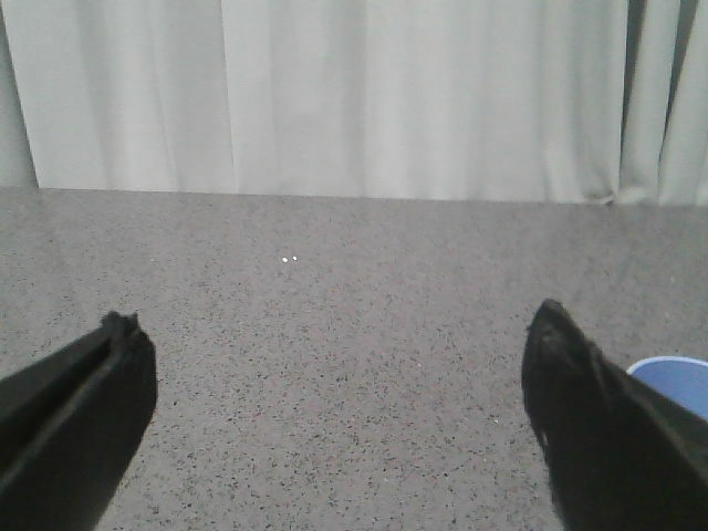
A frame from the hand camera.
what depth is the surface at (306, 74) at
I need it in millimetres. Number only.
687
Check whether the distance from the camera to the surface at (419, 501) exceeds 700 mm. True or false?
False
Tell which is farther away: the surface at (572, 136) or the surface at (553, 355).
surface at (572, 136)
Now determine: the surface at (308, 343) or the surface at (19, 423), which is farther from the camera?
surface at (308, 343)
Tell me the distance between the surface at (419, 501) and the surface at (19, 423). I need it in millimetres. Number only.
331
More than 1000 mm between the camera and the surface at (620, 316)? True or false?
False
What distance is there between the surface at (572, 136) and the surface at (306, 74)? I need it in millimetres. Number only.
355
